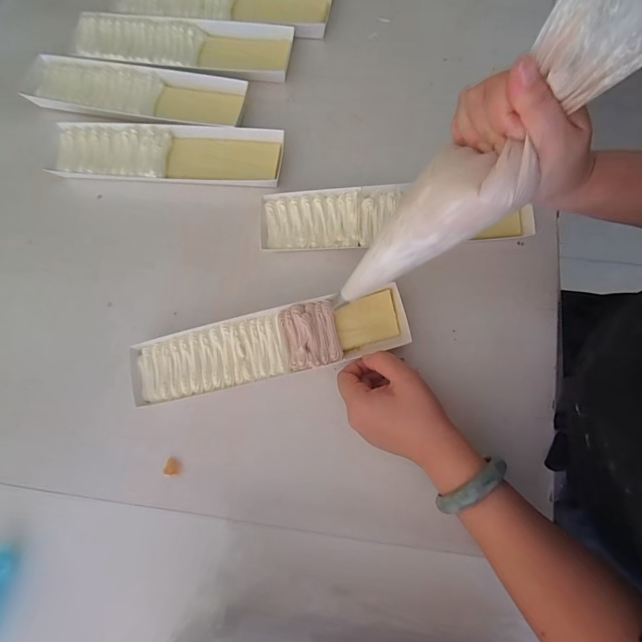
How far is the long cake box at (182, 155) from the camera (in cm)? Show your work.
Edges: (54, 149), (282, 159)
Actual span ≈ 28.0 cm
Span in pixels = √((282 - 54)² + (159 - 149)²) = 228 px
Focal length ≈ 400 px
Depth = focal length × actual span / span in pixels = 400 × 28.0 / 228 = 49.1 cm
